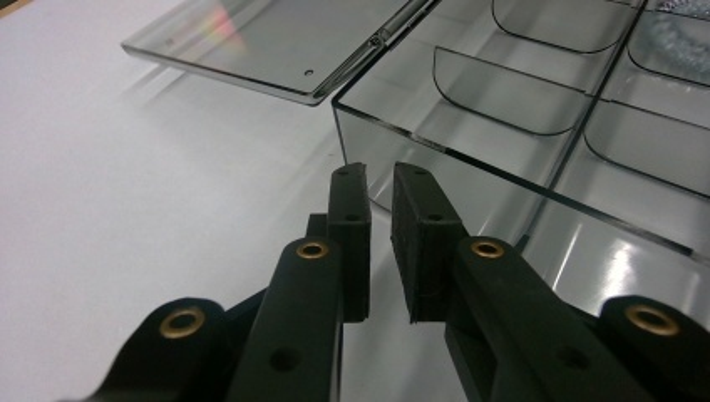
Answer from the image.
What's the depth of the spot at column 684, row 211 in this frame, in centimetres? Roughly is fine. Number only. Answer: 12
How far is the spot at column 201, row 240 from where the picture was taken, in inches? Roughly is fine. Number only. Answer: 5
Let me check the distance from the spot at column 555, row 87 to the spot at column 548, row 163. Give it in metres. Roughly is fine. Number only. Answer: 0.04
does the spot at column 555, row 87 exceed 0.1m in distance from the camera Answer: Yes
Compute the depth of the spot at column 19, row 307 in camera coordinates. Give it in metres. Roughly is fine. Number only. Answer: 0.12
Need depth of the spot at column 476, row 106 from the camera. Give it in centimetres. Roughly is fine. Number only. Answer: 15
